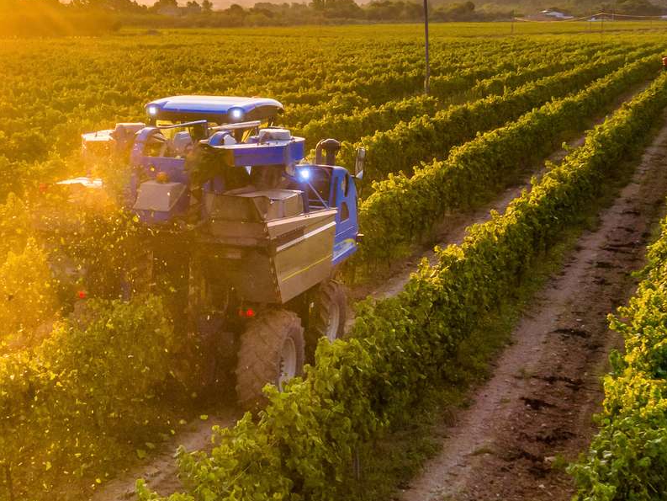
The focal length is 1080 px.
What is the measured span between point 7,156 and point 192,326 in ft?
74.7

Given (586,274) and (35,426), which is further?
(586,274)

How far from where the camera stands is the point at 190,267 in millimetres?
14026

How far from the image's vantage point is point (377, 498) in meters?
12.6

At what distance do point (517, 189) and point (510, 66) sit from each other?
43.9 meters

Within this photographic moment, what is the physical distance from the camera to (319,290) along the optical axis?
653 inches

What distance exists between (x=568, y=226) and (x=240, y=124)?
49.3 feet

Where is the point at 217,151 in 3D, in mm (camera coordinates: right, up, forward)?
(-1514, 1274, 13926)

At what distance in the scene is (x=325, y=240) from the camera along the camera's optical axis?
52.6ft

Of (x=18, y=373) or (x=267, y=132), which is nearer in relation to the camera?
(x=18, y=373)

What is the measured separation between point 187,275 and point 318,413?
3253 mm

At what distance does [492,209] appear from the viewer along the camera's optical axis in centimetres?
3151

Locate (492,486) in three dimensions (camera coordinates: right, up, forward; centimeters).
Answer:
(186, -281, 1307)

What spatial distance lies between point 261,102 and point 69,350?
5.70m

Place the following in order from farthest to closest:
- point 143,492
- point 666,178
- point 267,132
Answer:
point 666,178 → point 267,132 → point 143,492

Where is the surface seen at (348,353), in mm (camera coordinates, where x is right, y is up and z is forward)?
(160, -1246, 13153)

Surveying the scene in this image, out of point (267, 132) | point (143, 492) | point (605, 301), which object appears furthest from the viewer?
point (605, 301)

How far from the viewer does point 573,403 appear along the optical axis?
631 inches

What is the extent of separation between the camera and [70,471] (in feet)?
40.7

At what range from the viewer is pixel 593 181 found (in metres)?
32.9

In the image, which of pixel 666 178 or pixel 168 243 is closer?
pixel 168 243

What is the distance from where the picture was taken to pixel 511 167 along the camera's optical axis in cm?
3752

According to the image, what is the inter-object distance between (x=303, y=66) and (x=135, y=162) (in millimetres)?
60212
